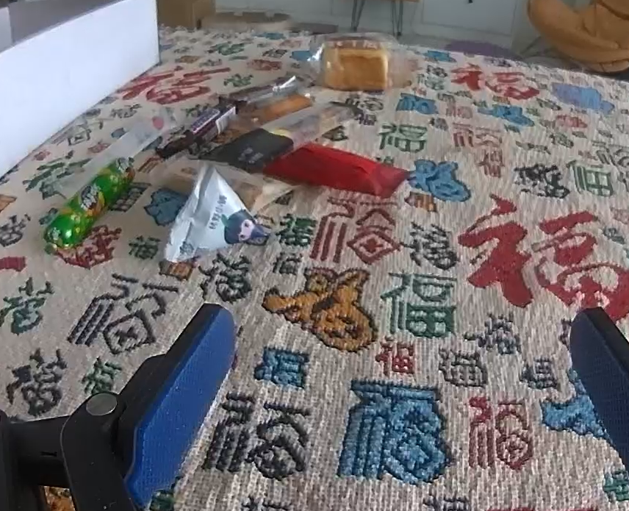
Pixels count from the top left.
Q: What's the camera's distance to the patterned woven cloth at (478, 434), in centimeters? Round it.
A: 18
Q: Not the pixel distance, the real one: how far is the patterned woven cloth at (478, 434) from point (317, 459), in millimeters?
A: 69
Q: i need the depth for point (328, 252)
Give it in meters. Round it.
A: 0.27
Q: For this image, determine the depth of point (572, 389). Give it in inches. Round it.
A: 7
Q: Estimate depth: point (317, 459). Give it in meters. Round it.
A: 0.17
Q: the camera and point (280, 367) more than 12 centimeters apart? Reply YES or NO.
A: YES
